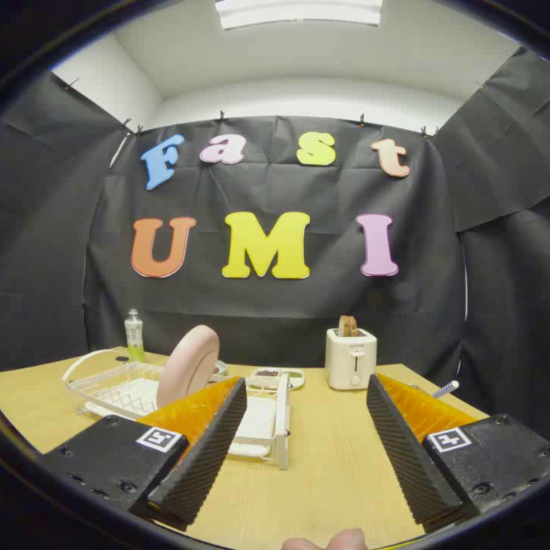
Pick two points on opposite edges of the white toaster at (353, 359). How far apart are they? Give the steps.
Real size ≈ 13.3 cm
Edge pixels: (325, 359), (376, 359)
Size in pixels = 376 - 325 = 51 px
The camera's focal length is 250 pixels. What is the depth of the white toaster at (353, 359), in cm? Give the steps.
Depth = focal length * real size / size in pixels = 250 * 13.3 / 51 = 65.2 cm
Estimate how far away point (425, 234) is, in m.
1.028
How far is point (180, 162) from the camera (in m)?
0.966
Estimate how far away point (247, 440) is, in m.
0.246
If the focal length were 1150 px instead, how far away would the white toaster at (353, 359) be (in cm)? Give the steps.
Depth = focal length * real size / size in pixels = 1150 * 13.3 / 51 = 299.9 cm
